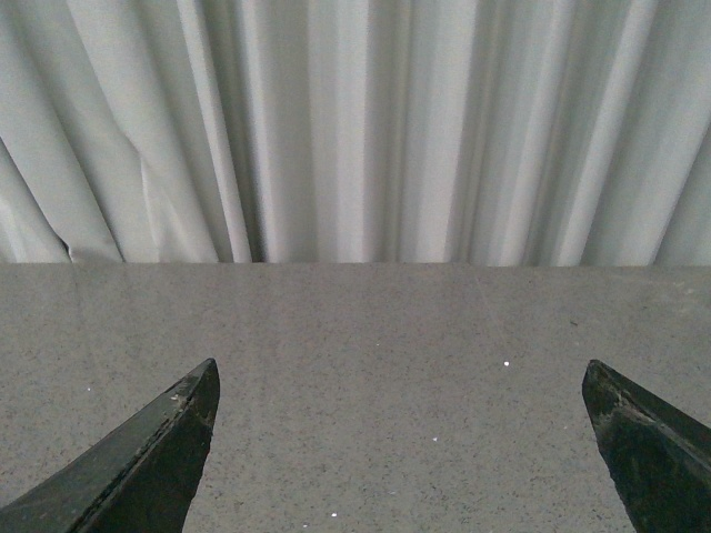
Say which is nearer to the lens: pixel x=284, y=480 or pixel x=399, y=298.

Pixel x=284, y=480

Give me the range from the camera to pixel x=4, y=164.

0.608 metres

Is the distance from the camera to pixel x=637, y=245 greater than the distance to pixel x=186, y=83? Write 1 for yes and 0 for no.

1

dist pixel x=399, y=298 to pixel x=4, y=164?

0.580 metres

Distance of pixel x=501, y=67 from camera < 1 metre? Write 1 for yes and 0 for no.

1

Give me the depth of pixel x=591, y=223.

0.683 metres

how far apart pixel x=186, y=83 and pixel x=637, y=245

0.724 metres

